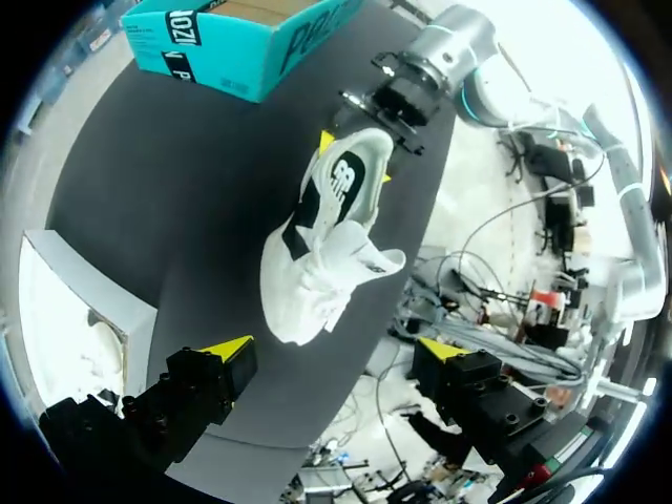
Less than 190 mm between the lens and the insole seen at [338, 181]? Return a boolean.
false
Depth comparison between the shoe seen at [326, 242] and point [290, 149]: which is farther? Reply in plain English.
Between point [290, 149] and the shoe seen at [326, 242], the one that lies farther from the camera is point [290, 149].
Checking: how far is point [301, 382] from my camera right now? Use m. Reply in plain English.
Relative to the camera, point [301, 382] sits at a depth of 0.336 m.
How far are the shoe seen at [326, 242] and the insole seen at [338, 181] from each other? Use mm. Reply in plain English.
Measured in 3D, the distance from the shoe seen at [326, 242] to the insole seen at [338, 181] is 113 mm.
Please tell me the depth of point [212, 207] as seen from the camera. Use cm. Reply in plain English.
Point [212, 207] has a depth from the camera of 26.2 cm.
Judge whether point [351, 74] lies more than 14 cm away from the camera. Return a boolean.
true
